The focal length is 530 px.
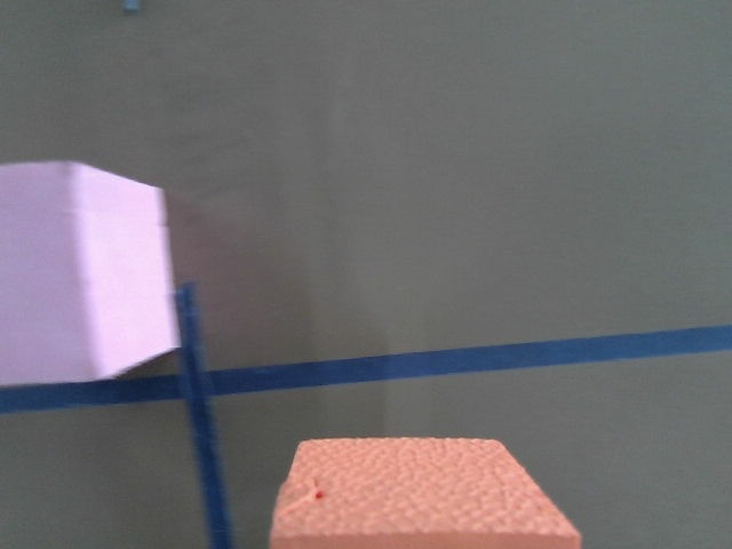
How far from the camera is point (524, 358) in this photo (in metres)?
0.21

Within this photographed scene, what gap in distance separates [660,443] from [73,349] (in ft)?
0.70

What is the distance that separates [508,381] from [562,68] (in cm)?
12.4

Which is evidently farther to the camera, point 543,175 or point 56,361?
point 543,175

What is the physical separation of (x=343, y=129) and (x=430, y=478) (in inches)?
5.84

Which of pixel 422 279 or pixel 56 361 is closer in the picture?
pixel 56 361

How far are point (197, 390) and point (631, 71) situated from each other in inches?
8.36

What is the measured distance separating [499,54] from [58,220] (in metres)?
0.17

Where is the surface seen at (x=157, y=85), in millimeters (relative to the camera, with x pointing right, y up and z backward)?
(-83, 76, -211)

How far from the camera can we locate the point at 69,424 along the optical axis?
8.50 inches

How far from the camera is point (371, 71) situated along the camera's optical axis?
0.686 feet

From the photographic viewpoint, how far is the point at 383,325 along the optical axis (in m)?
0.21

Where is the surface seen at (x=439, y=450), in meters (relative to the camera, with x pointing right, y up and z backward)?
(0.015, -0.036, -0.109)

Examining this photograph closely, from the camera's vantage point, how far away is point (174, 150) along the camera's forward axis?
21.2cm

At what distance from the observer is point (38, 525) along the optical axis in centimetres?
21.7

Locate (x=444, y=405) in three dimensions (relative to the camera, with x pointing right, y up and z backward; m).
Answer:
(0.031, -0.051, -0.212)

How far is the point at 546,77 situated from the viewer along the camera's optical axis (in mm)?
206

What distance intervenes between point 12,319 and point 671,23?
0.25 meters

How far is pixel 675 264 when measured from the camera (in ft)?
0.68

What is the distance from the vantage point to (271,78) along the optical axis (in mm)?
210
